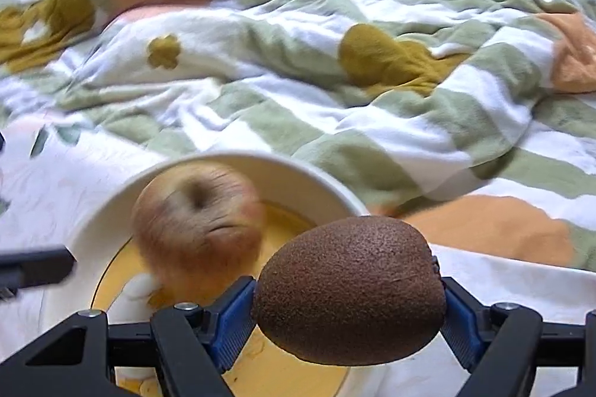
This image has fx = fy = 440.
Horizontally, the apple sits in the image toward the left.
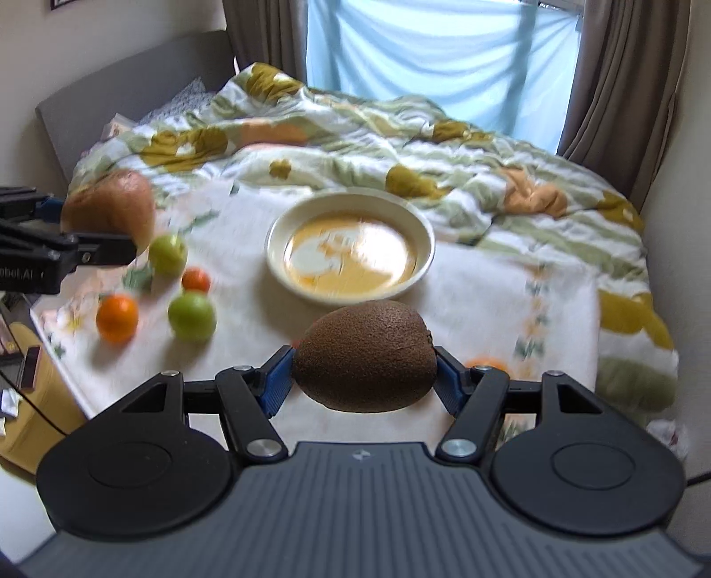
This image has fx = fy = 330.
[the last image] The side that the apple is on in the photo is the left.
